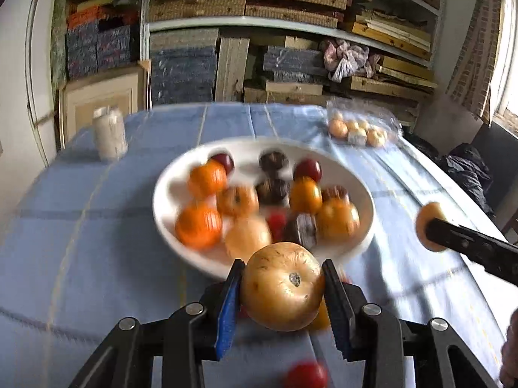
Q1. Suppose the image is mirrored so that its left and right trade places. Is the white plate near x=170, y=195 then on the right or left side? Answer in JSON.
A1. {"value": "right"}

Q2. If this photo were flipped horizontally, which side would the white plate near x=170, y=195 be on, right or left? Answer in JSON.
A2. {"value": "right"}

